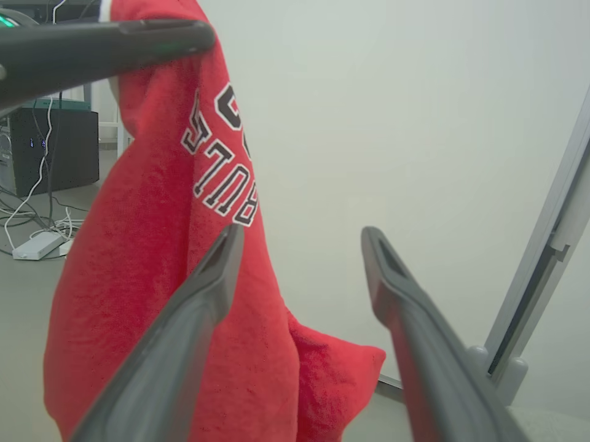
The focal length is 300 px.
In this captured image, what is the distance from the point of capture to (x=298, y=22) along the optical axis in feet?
1.978

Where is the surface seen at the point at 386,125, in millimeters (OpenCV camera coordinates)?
(183, -191, 593)

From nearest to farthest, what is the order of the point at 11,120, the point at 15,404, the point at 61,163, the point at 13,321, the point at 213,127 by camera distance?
the point at 213,127
the point at 15,404
the point at 13,321
the point at 11,120
the point at 61,163

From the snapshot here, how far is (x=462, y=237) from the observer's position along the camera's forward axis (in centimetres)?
59.4

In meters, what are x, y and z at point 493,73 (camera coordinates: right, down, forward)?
(0.350, -0.261, 0.506)

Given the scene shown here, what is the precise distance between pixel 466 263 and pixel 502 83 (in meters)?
0.344

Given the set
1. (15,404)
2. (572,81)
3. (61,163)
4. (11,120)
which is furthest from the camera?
(61,163)

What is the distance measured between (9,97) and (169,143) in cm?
4.7

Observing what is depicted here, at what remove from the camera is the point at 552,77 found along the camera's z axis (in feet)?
1.566

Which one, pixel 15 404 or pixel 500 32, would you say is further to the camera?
pixel 15 404

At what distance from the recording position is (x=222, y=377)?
5.11 inches

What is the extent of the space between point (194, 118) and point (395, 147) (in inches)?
21.59

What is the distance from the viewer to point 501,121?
1.710ft

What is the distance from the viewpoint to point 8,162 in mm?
1395

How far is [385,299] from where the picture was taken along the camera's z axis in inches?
3.20

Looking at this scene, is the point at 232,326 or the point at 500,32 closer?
the point at 232,326

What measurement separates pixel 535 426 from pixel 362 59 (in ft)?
2.085

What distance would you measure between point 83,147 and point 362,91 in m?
1.798

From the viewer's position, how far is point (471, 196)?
56.9cm

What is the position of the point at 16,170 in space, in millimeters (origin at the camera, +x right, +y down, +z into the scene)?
(-1316, -240, 1410)

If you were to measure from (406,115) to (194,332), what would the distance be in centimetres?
60.6

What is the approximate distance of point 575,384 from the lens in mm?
583

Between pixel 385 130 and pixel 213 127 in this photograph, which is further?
pixel 385 130
